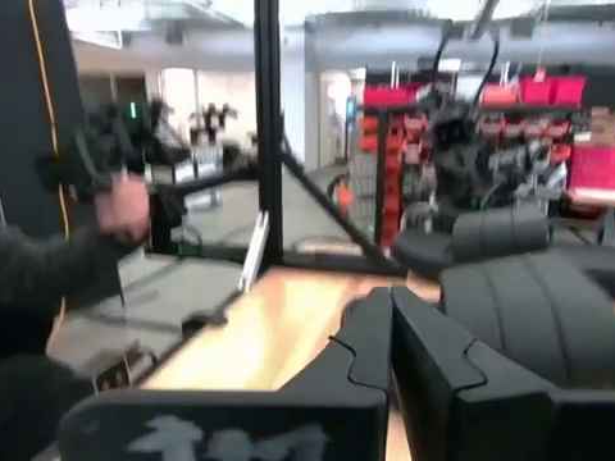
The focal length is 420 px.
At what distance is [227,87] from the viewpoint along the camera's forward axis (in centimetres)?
401.1

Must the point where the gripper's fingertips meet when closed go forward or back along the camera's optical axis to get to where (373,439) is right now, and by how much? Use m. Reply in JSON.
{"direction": "back", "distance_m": 0.072}

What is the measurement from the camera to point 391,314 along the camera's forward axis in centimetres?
8.5

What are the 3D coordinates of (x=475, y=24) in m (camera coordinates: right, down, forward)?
(1.486, -1.818, 3.517)

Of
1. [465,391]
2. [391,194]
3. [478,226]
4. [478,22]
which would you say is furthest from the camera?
[478,22]

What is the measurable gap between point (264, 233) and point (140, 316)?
1.743 meters

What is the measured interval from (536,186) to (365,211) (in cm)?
96.8

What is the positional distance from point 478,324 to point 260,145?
603 mm

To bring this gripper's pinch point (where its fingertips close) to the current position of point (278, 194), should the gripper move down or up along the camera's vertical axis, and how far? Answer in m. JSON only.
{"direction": "up", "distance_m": 0.084}

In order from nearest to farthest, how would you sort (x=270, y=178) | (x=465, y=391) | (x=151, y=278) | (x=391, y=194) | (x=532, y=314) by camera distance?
(x=465, y=391) < (x=532, y=314) < (x=270, y=178) < (x=391, y=194) < (x=151, y=278)

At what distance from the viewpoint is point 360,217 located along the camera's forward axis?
249.6cm

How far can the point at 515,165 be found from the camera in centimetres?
55.2

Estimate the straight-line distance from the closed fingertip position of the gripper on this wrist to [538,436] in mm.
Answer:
72

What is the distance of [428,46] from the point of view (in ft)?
12.204

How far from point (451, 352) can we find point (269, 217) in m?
0.698

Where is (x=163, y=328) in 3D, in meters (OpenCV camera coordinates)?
(-0.703, 0.482, 2.113)

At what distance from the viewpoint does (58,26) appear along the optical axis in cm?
195.8

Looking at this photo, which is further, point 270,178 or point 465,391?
point 270,178

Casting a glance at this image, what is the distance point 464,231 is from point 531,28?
396.5cm

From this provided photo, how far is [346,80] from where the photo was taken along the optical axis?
4.007 meters

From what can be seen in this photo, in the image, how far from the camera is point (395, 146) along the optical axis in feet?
7.198

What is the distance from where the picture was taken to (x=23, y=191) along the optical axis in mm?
1971

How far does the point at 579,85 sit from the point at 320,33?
2783 millimetres

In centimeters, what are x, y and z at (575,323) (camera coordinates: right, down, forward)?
(10.7, 3.7, 15.5)

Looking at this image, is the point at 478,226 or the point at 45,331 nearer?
the point at 478,226

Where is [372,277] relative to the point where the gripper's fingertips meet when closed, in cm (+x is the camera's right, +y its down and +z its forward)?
(9.5, 6.5, 62.9)

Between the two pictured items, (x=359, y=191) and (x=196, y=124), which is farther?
(x=196, y=124)
